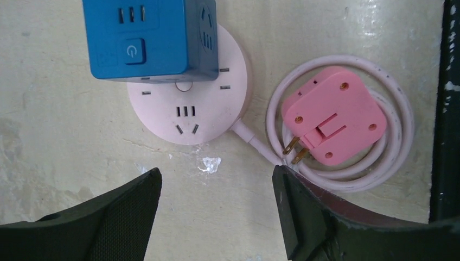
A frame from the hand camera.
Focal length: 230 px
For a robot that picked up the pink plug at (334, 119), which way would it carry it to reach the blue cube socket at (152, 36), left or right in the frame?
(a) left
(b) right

a

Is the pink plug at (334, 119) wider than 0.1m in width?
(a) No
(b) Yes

a

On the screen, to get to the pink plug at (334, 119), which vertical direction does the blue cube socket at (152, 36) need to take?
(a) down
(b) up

a

